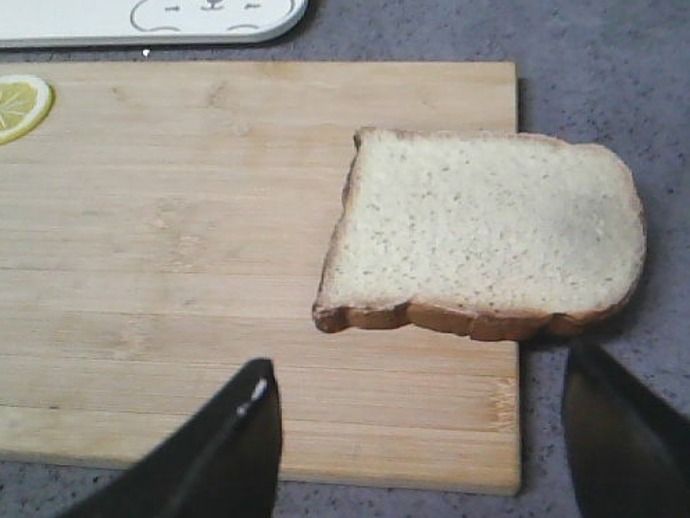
In the gripper's forward direction, the gap from the tips to the cutting board at [154, 227] measures 22 centimetres.
The gap from the gripper tips to the pale seeded brown-crusted bread slice is around 19 centimetres.
To be in line with the cutting board at [154, 227], the fingertips should slide 14 centimetres to the left.
